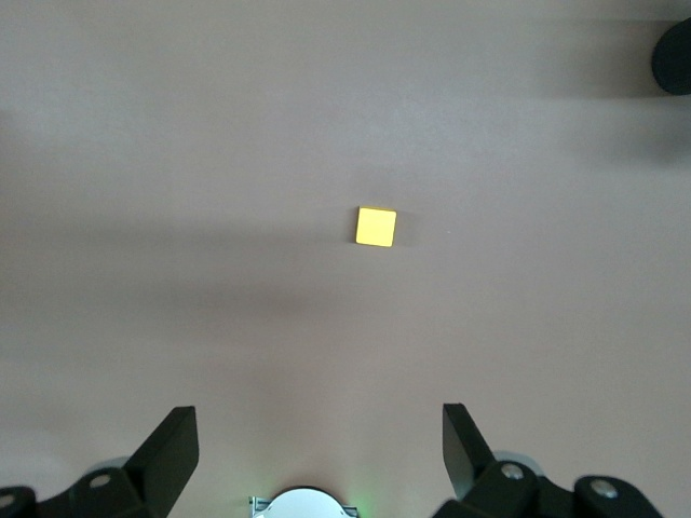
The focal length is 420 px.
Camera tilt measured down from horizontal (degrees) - 78°
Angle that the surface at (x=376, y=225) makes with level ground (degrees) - 3°
